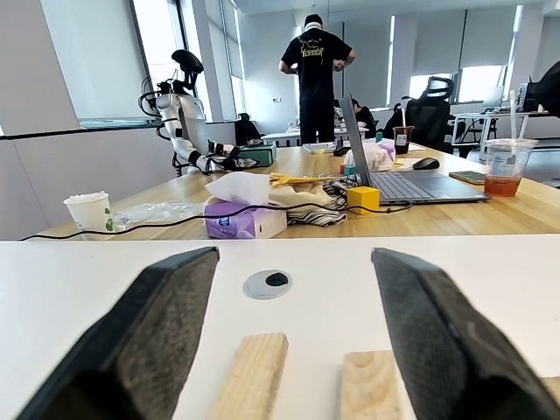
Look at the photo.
### Hey, which is nearer the camera, the point at x=527, y=151 or the point at x=294, y=271?
The point at x=294, y=271.

### the camera and the point at x=226, y=236 less than 300 millimetres apart?
No.

### Guess how far the point at x=448, y=305 is from the lens. [millimetres] No need to be exact.
60 millimetres.

### I'd like to know how much farther the point at x=290, y=374 is than the point at x=143, y=275 from where the camera is. [millimetres] No need to be exact.
129 millimetres.

### Depth estimate for the point at x=444, y=205, please. [millimetres] No need to be exact.
541 millimetres.

### Between the point at x=290, y=374 and the point at x=226, y=236, what's the distance in millimetres? No need to be exact.
288 millimetres.

